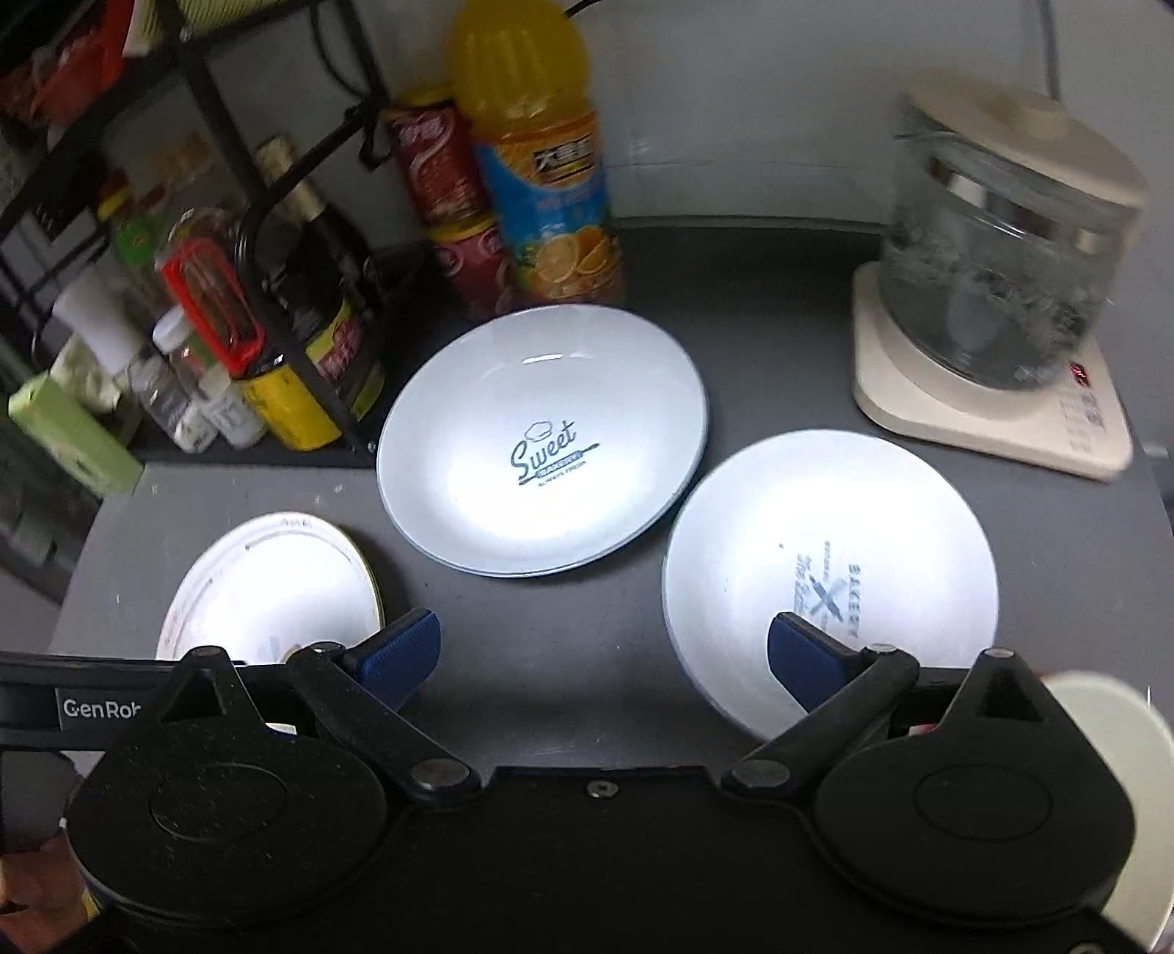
Test: the plate at [552, 432] width greater than 85 mm? (yes/no)
Yes
Need to know the nearer one: the orange juice bottle or the plate at [552, 432].
The orange juice bottle
